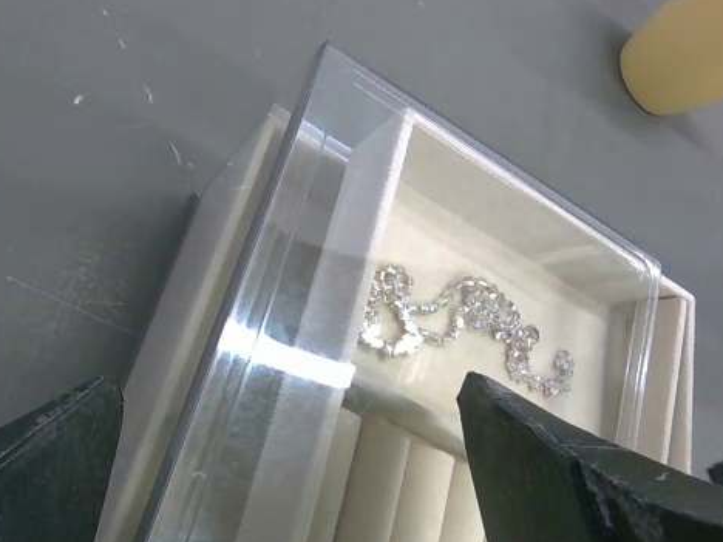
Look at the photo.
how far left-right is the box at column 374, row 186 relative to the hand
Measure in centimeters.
Right: 2.2 centimeters.
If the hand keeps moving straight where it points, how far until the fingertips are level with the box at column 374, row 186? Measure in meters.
0.048 meters.
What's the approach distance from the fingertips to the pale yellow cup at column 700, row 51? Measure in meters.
0.279 meters.
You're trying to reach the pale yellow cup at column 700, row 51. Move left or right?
Right.
